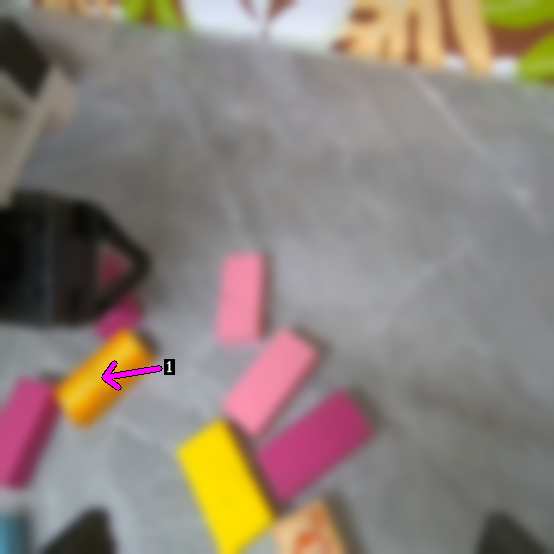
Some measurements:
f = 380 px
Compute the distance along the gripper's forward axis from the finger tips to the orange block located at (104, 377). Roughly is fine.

141 mm

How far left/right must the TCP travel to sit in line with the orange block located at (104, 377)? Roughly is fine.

125 mm to the left

